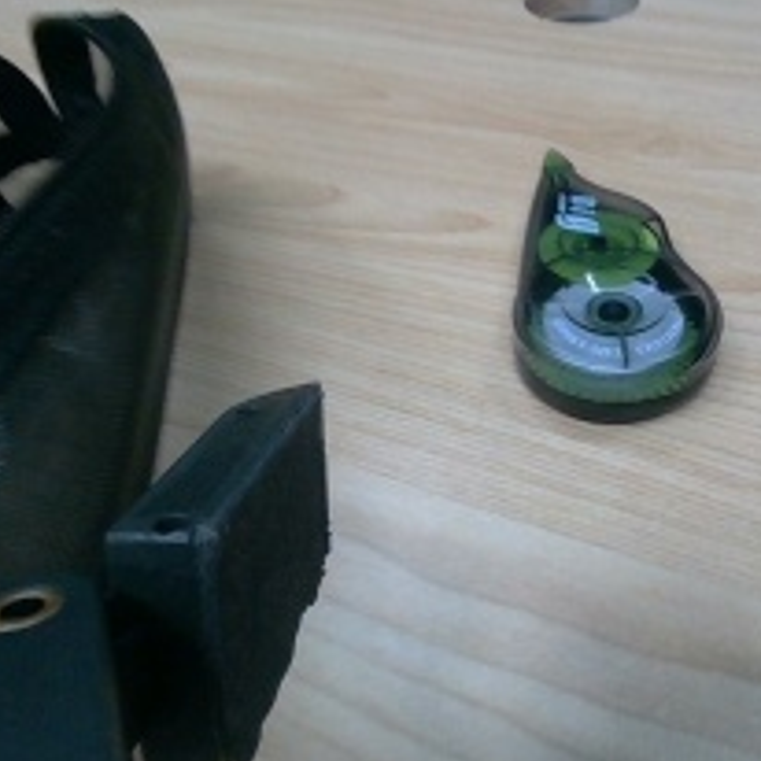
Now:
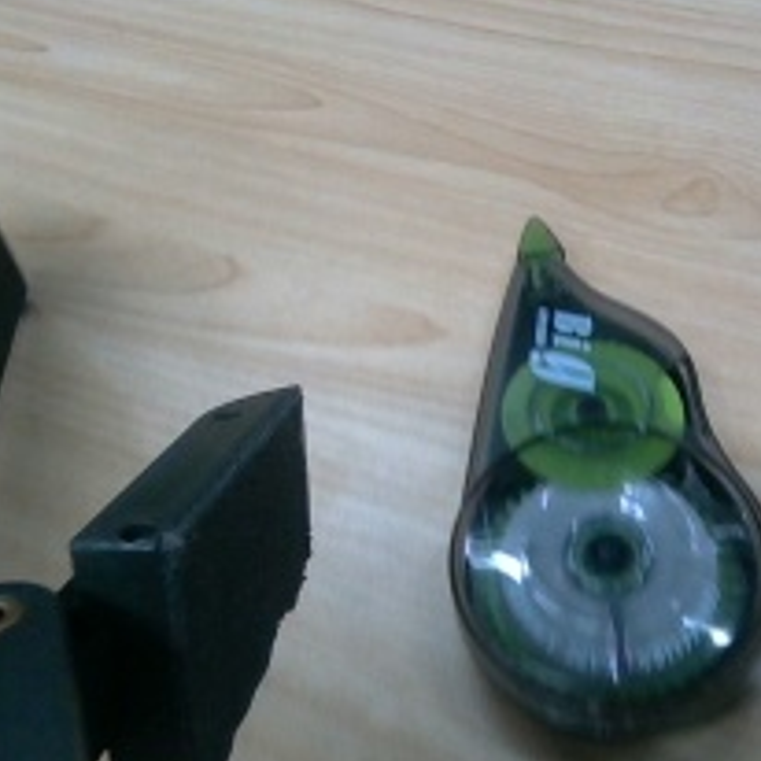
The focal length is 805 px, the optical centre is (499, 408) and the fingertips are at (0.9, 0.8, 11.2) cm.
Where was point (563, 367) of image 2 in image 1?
[578, 222]
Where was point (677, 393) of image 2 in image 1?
[652, 235]
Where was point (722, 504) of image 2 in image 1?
[684, 285]
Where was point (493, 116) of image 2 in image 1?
[515, 101]
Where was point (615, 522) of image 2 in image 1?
[617, 295]
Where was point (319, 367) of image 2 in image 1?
[404, 244]
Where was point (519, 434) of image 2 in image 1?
[550, 255]
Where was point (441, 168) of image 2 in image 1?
[480, 131]
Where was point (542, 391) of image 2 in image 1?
[565, 235]
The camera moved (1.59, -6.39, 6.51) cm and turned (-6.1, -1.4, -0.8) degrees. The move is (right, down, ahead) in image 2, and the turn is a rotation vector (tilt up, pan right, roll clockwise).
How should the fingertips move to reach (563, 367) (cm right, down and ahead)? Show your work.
In image 1: (578, 222)
Lens distortion: small
Corrected for the turn = (578, 222) rotated by (6.1, 1.4, 0.8) degrees = (604, 130)
Disparity in y = 130 − 367 = -237 px
Pixels from centre = 130 − 408 = -278 px
Depth = (focal length × move down − pixels from centre × move ahead) / disparity = (805 × (-6.39) − (-278) × 6.51) / (-237) = (-5143.95 − (-1809.78)) / (-237) = -3334.17 / (-237) = 14.1 cm
Right of the camera = (x − centre x) × depth / focal length = (563 − 499) × 14.1 / 805 = 1.1 cm
Down from the camera = (y − centre y) × depth / focal length = (367 − 408) × 14.1 / 805 = -0.7 cm
From the fingertips = (right, down, depth) − fingertips = (1.1, -0.7, 14.1) − (0.9, 0.8, 11.2) = (0.2, -1.5, 2.9) cm
Between the fingers? no
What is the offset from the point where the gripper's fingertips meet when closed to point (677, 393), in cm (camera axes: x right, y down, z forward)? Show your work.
In image 1: (652, 235)
Lens distortion: small
Corrected for the turn = (652, 235) rotated by (6.1, 1.4, 0.8) degrees = (680, 144)
Disparity in y = 144 − 393 = -249 px
Pixels from centre = 144 − 408 = -264 px
Depth = (focal length × move down − pixels from centre × move ahead) / disparity = (805 × (-6.39) − (-264) × 6.51) / (-249) = (-5143.95 − (-1718.64)) / (-249) = -3425.31 / (-249) = 13.8 cm
Right of the camera = (x − centre x) × depth / focal length = (677 − 499) × 13.8 / 805 = 3.1 cm
Down from the camera = (y − centre y) × depth / focal length = (393 − 408) × 13.8 / 805 = -0.3 cm
From the fingertips = (right, down, depth) − fingertips = (3.1, -0.3, 13.8) − (0.9, 0.8, 11.2) = (2.2, -1.1, 2.6) cm
Between the fingers? no
